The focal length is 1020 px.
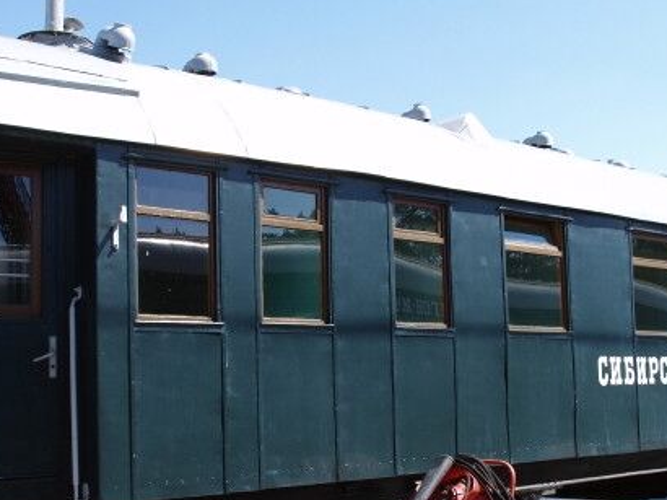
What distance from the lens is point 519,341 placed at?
24.9ft

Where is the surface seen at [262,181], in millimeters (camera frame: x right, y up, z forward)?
(-431, 416, 6440)

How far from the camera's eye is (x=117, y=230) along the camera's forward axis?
19.0ft

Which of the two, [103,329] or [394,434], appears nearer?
[103,329]

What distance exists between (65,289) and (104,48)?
5.83 feet

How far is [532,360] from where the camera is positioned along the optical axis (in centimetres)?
765

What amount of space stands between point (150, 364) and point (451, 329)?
2.31 meters

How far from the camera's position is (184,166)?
6.14 metres

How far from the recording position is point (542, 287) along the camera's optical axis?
7928 millimetres

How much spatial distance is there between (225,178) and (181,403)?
54.1 inches

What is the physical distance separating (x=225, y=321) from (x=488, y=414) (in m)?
2.27

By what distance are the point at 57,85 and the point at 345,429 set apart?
8.63ft

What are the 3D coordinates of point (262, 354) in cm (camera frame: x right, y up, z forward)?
(-42, -63, 618)

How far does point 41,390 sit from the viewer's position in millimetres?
5601

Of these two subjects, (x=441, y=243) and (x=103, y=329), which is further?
(x=441, y=243)

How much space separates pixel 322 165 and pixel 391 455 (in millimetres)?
1935

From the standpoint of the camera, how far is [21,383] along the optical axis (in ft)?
18.2

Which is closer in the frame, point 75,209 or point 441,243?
point 75,209

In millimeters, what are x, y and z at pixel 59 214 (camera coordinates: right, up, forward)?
(-1497, 188, 5829)

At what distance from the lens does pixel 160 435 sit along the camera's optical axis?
570 centimetres

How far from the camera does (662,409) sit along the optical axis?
8.63 meters
